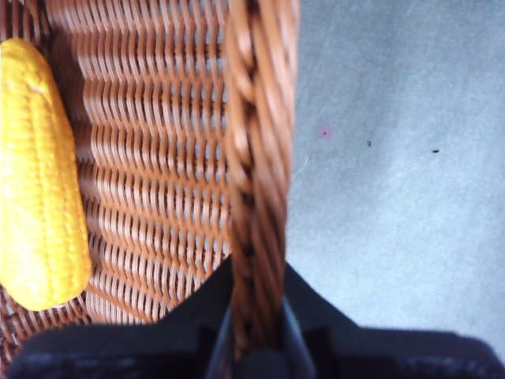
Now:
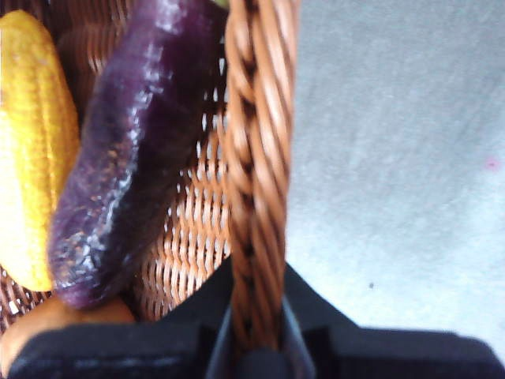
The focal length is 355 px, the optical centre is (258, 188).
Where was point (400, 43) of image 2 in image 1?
hidden
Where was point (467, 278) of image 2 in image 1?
[321, 237]
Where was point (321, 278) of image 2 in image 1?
hidden
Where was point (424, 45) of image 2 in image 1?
hidden
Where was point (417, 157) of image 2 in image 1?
hidden
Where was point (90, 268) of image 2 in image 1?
out of view
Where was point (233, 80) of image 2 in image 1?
moved
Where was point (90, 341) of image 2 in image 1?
on the gripper
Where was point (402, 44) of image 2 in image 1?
hidden
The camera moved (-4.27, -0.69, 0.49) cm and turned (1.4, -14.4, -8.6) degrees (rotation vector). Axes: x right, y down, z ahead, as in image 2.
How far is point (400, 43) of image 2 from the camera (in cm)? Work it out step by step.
Same point in image 1: hidden, so can't triangulate
Depth ≈ 27.5 cm
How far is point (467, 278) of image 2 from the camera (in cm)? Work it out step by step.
Same point in image 1: (321, 237)
Lens distortion: small
Corrected for the turn = (321, 237) rotated by (-1.4, 14.4, 8.6) degrees = (410, 267)
Parallax in x = 410 - 467 = -57 px
Pixels from centre = 410 - 258 = 152 px
Depth = (focal length * move right - pixels from centre * move ahead) / parallax = (355 * (-4.27) - 152 * 0.49) / (-57) = (-1515.85 - 74.48) / (-57) = -1590.33 / (-57) = 27.9 cm
